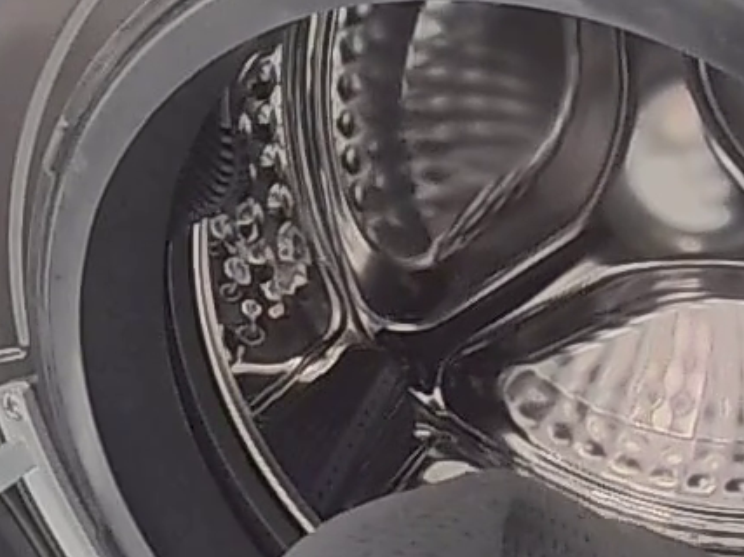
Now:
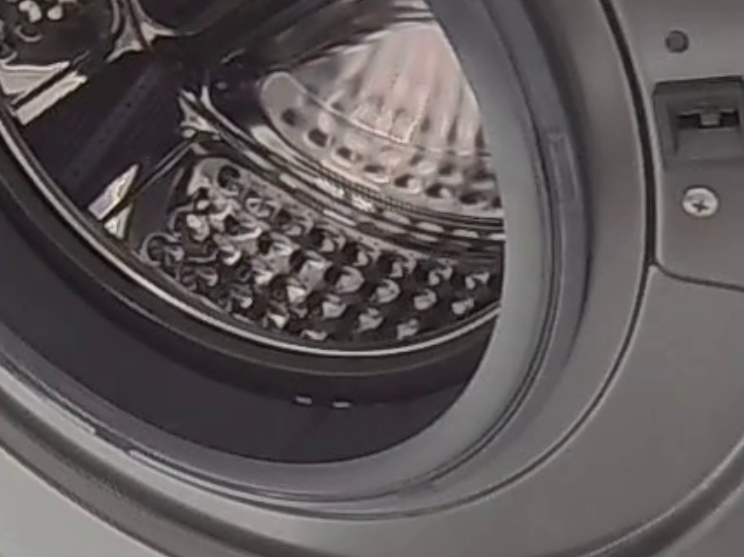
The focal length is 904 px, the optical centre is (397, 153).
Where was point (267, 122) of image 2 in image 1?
[510, 422]
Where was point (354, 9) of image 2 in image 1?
[621, 291]
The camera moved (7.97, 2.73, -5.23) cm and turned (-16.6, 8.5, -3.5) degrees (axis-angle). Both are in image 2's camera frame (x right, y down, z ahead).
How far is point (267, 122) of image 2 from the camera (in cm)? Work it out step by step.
In image 1: (510, 422)
Lens distortion: too large to triangulate
Depth ≈ 65.8 cm
